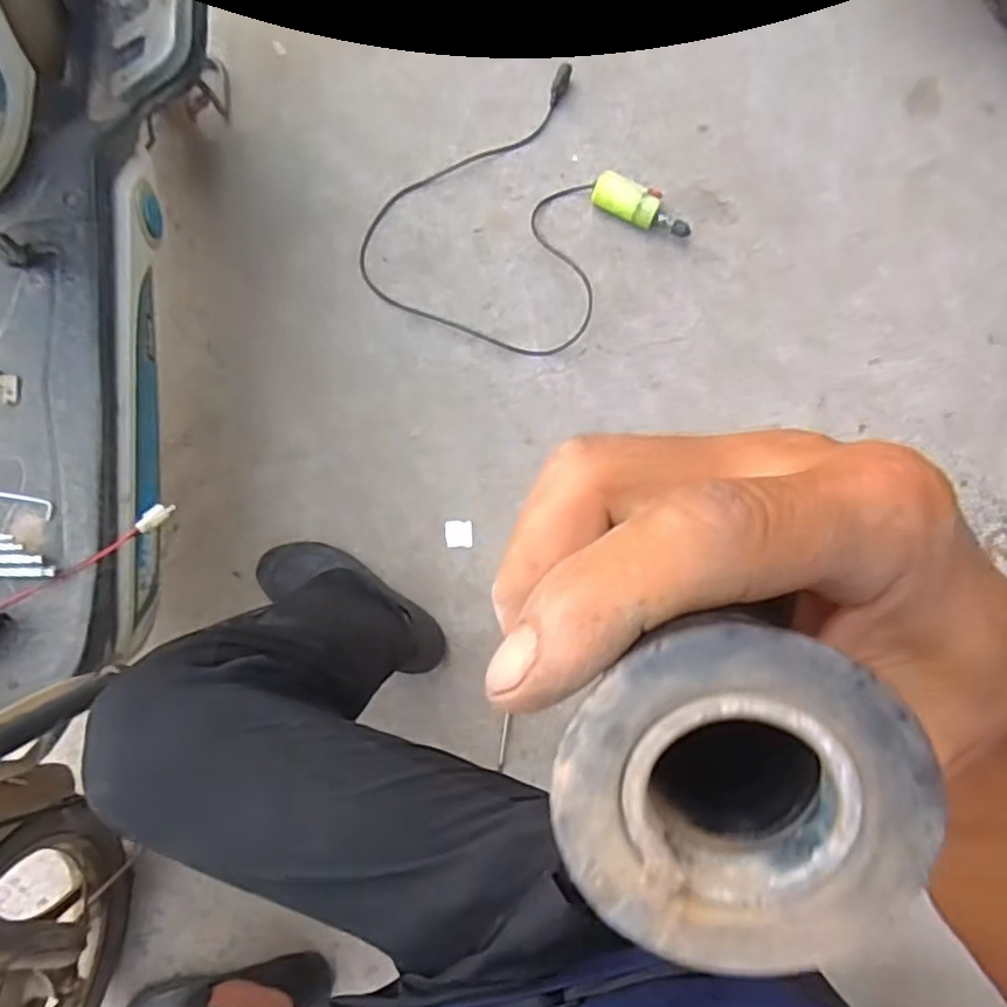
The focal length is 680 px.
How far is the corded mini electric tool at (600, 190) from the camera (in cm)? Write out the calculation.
Edge pixels: (357, 259), (571, 90)
Actual span parallel to the image plane ≈ 37.0 cm
Span in the image = √((571 - 357)² + (259 - 90)²) = 273 px
Distance = focal length × actual span / span in the image = 680 × 37.0 / 273 = 92.2 cm
